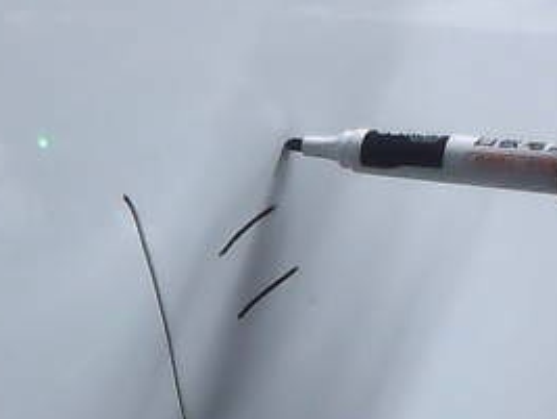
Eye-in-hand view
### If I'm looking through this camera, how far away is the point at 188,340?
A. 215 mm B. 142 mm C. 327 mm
C. 327 mm

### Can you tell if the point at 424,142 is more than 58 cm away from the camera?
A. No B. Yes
A. No

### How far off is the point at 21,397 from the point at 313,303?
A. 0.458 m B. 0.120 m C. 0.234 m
B. 0.120 m

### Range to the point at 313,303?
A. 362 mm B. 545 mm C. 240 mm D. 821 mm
A. 362 mm

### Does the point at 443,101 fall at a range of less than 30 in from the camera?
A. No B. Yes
B. Yes

